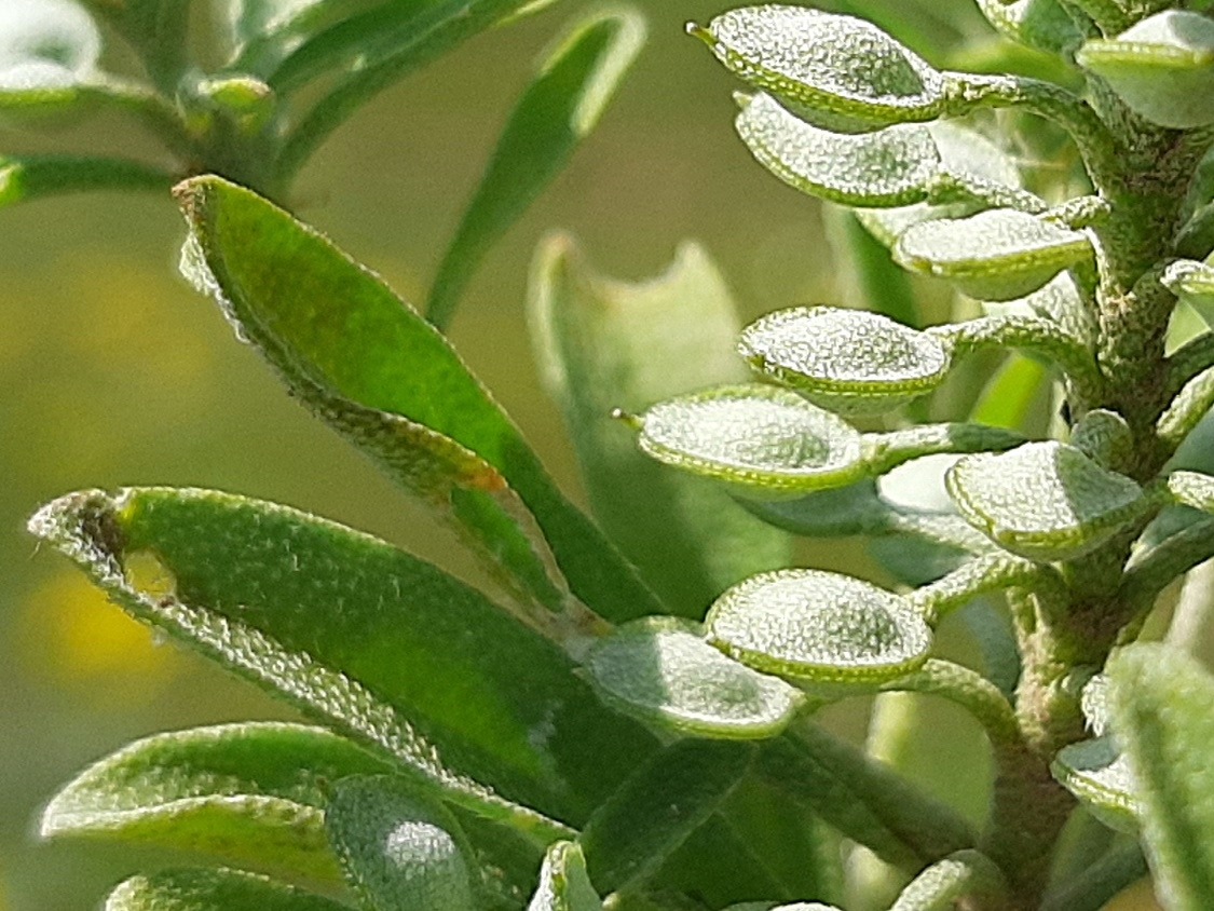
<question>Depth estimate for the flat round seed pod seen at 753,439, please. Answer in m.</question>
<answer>Maybe 0.055 m.</answer>
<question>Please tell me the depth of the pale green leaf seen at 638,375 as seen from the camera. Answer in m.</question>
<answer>The depth is 0.071 m.</answer>
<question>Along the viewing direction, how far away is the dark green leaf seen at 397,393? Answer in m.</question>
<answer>Around 0.060 m.</answer>
